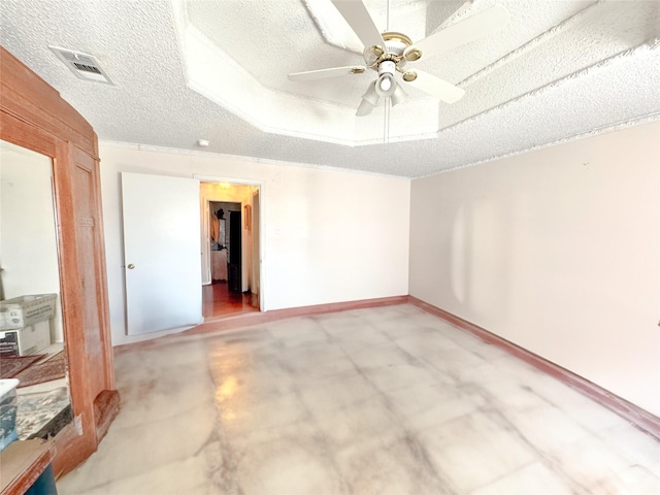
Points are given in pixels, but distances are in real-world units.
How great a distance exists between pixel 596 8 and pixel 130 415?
3.98m

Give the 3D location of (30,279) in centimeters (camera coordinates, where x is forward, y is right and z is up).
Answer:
(142, -163, -18)

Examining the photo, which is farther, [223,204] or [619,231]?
[223,204]

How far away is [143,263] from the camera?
3.06 meters

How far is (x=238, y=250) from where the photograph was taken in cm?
563

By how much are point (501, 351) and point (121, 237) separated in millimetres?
4665

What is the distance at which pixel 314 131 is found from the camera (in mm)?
2773

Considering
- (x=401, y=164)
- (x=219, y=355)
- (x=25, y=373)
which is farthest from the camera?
(x=401, y=164)

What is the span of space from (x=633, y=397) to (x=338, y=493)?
250 cm

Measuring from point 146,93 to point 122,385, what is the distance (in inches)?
97.1

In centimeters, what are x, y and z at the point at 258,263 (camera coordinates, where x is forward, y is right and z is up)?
(438, -120, -27)

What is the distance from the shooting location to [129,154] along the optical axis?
3039 millimetres

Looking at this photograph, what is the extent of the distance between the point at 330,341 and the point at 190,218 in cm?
232

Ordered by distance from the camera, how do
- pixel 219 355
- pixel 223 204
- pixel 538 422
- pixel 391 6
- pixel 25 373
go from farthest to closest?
pixel 223 204
pixel 219 355
pixel 538 422
pixel 391 6
pixel 25 373

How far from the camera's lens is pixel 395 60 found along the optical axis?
147cm

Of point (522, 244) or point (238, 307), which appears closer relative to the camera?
point (522, 244)

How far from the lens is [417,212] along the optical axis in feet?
15.4

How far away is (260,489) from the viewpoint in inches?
58.1

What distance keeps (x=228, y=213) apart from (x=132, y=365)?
487 cm

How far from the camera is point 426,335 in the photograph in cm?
352

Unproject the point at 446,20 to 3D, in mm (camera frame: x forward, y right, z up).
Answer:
(1581, 699, 1370)

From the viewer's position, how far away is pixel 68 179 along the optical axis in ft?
4.96

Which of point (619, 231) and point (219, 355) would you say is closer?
point (619, 231)
